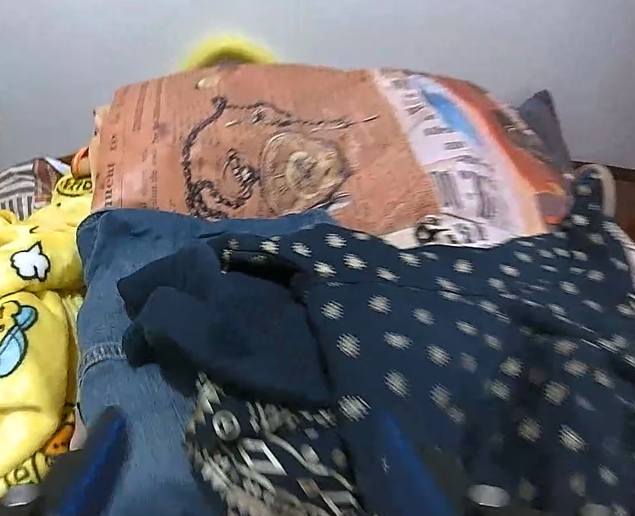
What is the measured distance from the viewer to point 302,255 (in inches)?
10.27

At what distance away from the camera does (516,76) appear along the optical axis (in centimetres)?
138.0

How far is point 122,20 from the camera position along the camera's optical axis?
3.420ft

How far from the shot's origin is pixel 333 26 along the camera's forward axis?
1.20 meters

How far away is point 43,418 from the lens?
24.1 centimetres

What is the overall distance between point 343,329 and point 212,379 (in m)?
0.07

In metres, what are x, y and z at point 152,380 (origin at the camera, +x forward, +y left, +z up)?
(0.222, 0.097, -0.072)

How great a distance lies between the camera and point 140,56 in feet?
3.73

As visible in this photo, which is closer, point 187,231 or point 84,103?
point 187,231

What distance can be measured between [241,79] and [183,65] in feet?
2.59

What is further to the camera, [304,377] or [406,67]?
[406,67]

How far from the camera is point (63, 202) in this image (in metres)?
0.41

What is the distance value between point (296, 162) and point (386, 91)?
0.24 metres

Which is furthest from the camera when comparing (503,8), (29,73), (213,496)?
(503,8)

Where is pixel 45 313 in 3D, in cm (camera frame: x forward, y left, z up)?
(29.4, 23.2, -4.3)

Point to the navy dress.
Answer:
(488,357)

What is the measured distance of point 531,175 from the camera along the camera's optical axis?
0.56 meters

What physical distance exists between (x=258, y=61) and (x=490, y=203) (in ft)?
3.37
